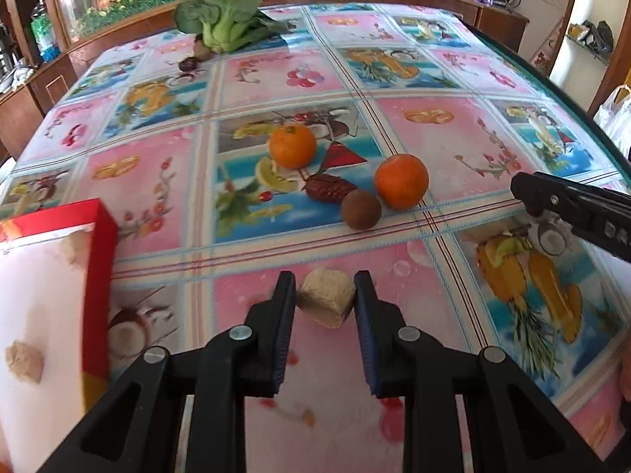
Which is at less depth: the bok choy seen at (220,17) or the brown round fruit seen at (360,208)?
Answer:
the brown round fruit
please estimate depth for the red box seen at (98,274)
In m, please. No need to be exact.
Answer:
0.12 metres
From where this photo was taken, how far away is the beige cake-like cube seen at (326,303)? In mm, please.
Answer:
105 millimetres
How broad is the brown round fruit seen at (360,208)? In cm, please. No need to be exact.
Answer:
2 centimetres
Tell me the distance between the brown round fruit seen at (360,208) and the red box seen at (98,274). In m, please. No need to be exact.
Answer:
0.15 metres
